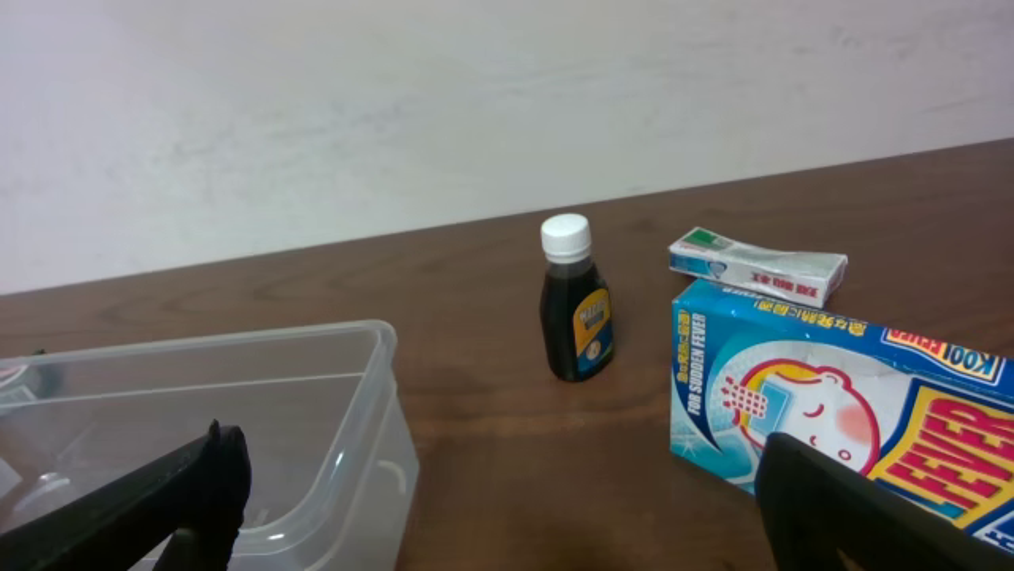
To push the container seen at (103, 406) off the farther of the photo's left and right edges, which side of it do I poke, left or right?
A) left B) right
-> A
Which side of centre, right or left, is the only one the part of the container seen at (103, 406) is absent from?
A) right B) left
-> A
